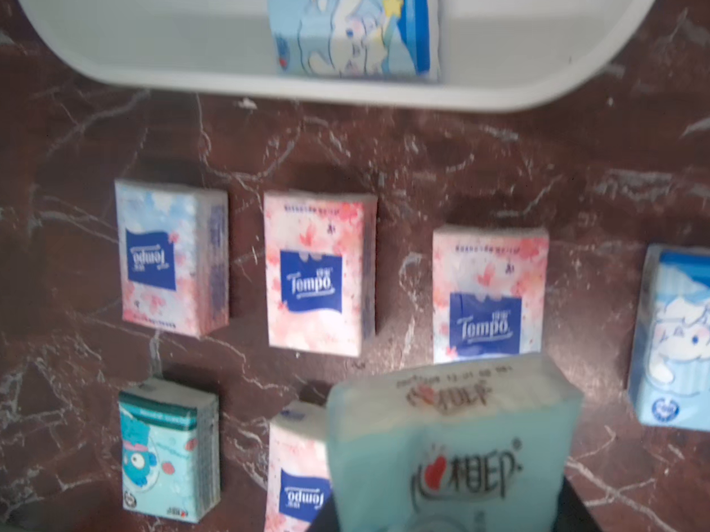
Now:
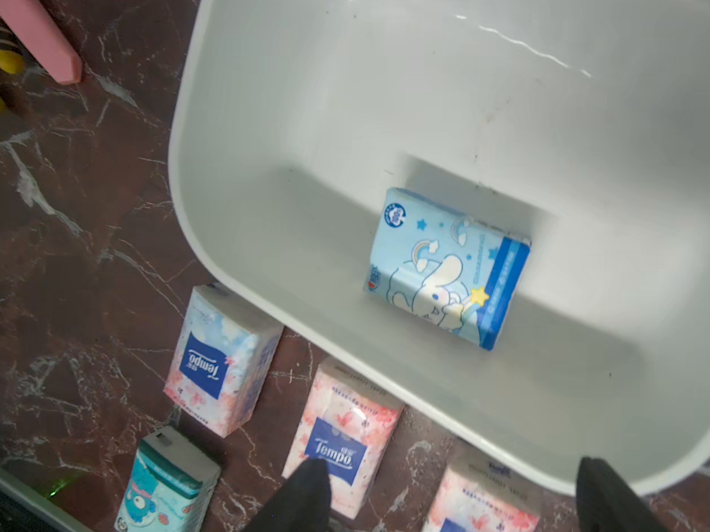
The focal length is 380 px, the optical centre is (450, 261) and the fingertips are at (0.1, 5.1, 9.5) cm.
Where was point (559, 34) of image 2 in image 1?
out of view
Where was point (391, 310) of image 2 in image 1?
[313, 78]
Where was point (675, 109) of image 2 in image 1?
out of view
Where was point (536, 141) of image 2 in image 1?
out of view
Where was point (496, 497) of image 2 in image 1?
[493, 237]
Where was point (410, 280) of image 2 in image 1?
[318, 29]
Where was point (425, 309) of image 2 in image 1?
[345, 55]
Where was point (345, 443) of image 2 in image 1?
[318, 263]
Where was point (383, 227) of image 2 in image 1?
out of view
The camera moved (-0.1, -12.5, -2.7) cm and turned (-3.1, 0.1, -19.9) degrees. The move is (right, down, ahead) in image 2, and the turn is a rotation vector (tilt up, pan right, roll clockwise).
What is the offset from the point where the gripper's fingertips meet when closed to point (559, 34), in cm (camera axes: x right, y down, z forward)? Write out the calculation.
In image 1: out of view, so can't triangulate
Depth ≈ 16.8 cm
Right of the camera ≈ 4.8 cm
Down from the camera ≈ -9.4 cm
Offset = (right, down, depth) − fingertips = (4.8, -9.4, 16.8) − (0.1, 5.1, 9.5) = (4.7, -14.5, 7.3) cm
Between the fingers? no
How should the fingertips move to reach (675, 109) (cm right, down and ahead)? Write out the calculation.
In image 1: out of view, so can't triangulate
Depth ≈ 17.1 cm
Right of the camera ≈ 10.2 cm
Down from the camera ≈ -6.4 cm
Offset = (right, down, depth) − fingertips = (10.2, -6.4, 17.1) − (0.1, 5.1, 9.5) = (10.1, -11.5, 7.6) cm
Between the fingers? no
